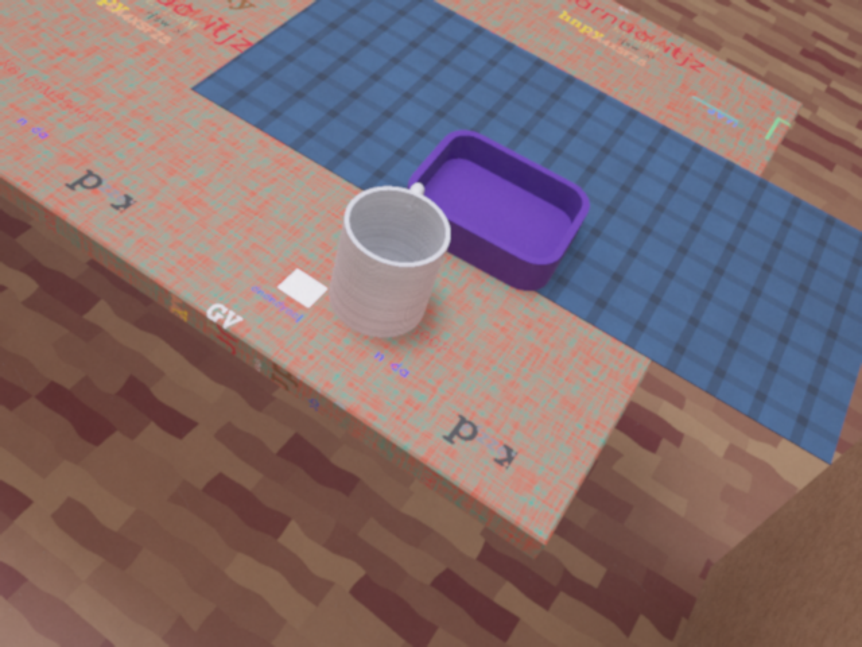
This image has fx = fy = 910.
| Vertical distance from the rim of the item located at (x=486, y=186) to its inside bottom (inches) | 1.1 inches |
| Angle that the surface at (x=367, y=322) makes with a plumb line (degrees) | 0 degrees |
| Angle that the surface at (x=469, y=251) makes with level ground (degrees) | 90 degrees |
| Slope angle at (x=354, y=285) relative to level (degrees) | 90 degrees |
